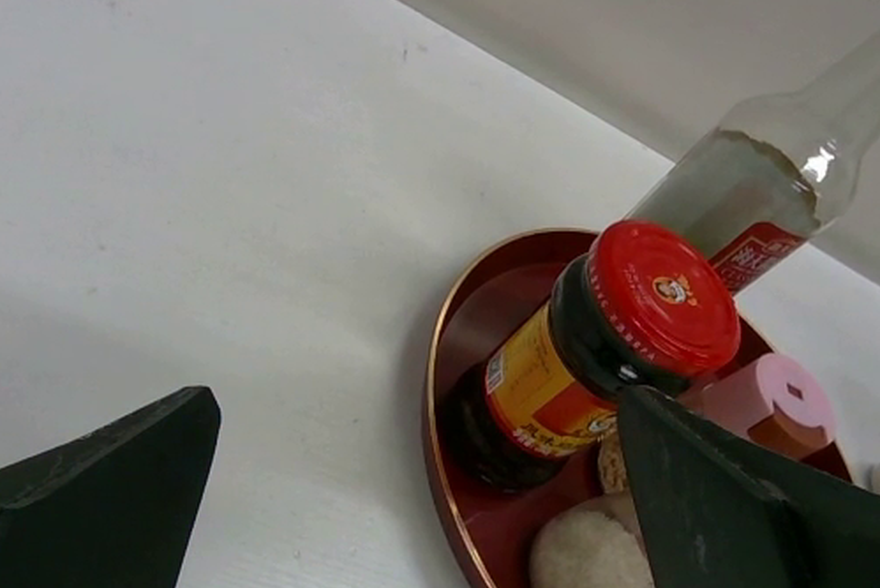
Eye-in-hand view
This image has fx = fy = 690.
**Question:** How far forward of the tool tip is the red-capped jar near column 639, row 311, along the tool axis? Measure in inches.
**Answer:** 2.9 inches

**Question:** am I lined up on the red-capped jar to within 2 inches
True or false?
**Answer:** False

**Question:** Gripper needs to go left or right to reach the pink cap?
**Answer:** Right

**Question:** Measured only along the gripper's pointing direction, how far away from the fingertips is the pink cap? Measure in inches.
**Answer:** 3.0 inches

